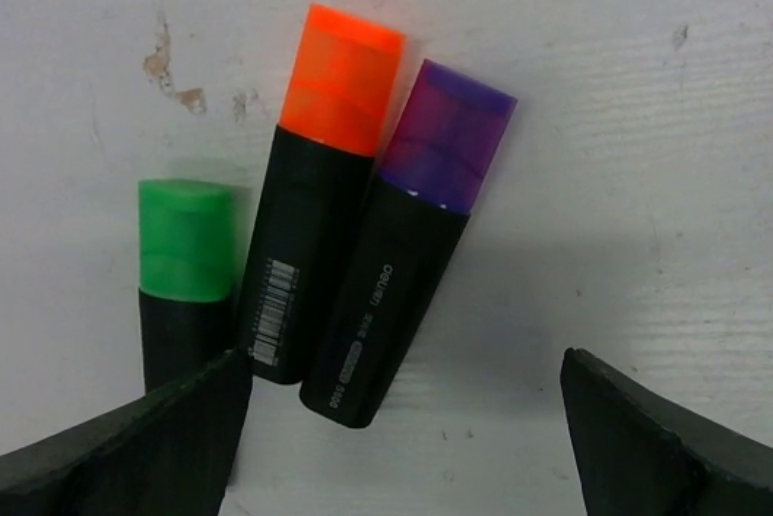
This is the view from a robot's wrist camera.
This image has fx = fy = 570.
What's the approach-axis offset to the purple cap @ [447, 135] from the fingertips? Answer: 38 millimetres
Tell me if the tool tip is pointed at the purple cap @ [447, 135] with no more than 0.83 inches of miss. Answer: no
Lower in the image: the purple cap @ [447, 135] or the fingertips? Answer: the fingertips
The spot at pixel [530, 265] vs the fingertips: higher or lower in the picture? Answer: higher
